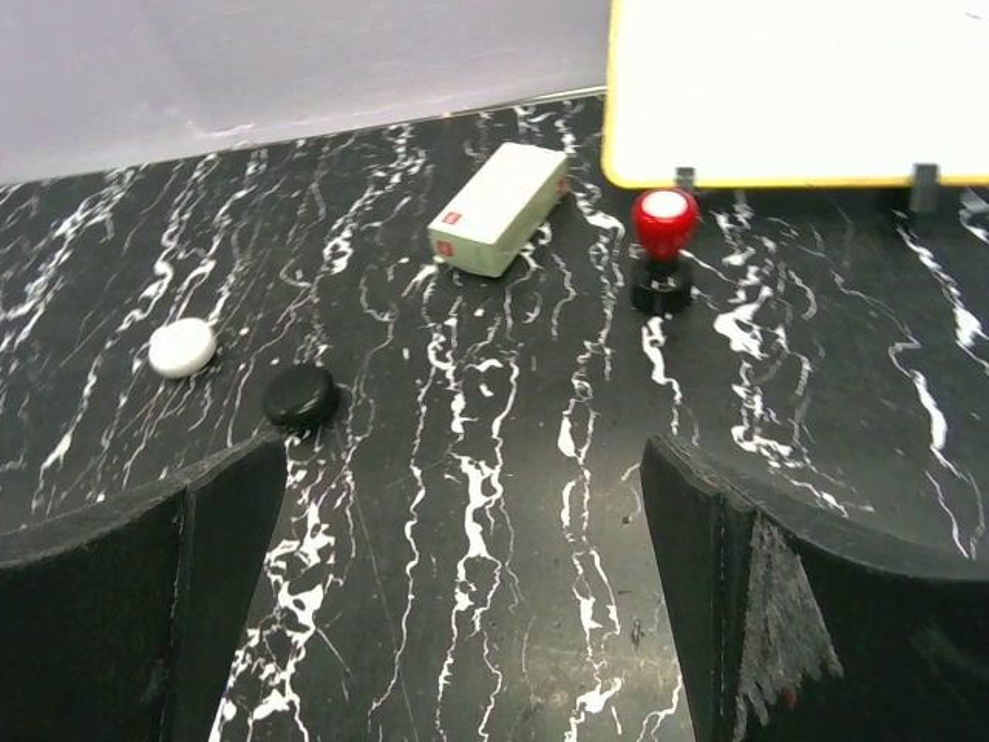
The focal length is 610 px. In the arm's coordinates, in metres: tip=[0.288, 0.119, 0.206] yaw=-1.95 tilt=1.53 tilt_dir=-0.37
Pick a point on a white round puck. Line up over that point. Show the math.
White round puck: pixel (183, 347)
Going straight down, the gripper lands at: (566, 638)
Offset right in the image ≈ -0.265 m
Offset up in the image ≈ 0.217 m
Image right, in the arm's axes = (cos(yaw), sin(yaw)) = (cos(-1.95), sin(-1.95)) = (-0.370, -0.929)
Image up, in the arm's axes = (-sin(yaw), cos(yaw)) = (0.929, -0.370)
Move = offset right × image right + offset up × image up = -0.265 × (-0.370, -0.929) + 0.217 × (0.929, -0.370) = (0.300, 0.166) m
New position = tip + move = (0.288, 0.119) + (0.300, 0.166) = (0.588, 0.285) m
Distance to move = √(0.300² + 0.166²) = 0.343 m
Lined up before the move (within 0.02 m)? 0.343 ≥ 0.02, so no
